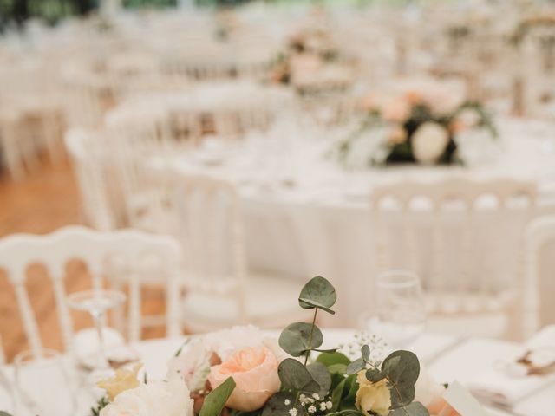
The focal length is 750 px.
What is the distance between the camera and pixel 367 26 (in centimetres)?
937

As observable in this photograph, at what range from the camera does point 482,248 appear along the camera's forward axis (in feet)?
8.76

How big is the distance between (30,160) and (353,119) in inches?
175

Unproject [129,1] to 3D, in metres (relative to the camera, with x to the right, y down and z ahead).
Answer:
(-2.62, -3.66, 13.36)

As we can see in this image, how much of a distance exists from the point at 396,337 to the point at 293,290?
1.52 meters

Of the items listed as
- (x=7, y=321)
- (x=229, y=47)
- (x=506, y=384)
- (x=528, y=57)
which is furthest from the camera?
(x=229, y=47)

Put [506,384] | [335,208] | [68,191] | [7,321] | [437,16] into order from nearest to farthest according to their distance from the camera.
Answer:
[506,384]
[335,208]
[7,321]
[68,191]
[437,16]

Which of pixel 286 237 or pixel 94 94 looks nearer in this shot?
pixel 286 237

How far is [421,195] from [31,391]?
1303 mm

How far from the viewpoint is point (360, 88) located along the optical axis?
5.29 m

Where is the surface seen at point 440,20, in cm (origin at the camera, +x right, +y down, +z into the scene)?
(216, -249, 998)

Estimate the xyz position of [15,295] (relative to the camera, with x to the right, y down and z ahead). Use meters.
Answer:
(-1.52, 0.50, 4.36)

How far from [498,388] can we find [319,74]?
3.08 meters

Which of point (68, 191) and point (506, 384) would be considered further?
point (68, 191)

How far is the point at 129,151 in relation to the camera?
3.81 meters

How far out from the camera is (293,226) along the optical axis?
287 cm

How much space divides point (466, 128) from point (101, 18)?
8.93 meters

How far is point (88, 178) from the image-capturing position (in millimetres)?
3309

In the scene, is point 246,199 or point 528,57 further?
point 528,57

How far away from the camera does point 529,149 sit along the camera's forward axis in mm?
3361

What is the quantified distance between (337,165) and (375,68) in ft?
12.6

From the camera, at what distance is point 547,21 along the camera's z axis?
741cm

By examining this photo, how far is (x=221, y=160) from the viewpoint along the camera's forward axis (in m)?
3.47
